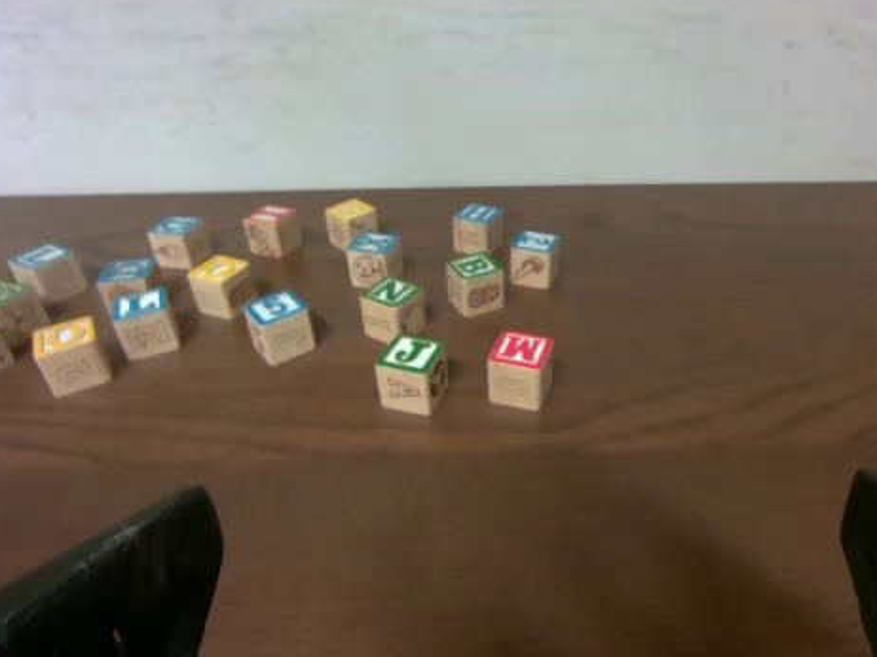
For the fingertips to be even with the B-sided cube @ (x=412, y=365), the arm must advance 0.21 meters.
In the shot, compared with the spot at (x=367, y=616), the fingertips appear higher.
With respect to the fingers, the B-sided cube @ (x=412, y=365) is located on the left.
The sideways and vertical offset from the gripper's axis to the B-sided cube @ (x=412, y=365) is 0.06 meters left and 0.09 meters down.
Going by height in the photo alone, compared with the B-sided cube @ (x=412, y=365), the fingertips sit lower.
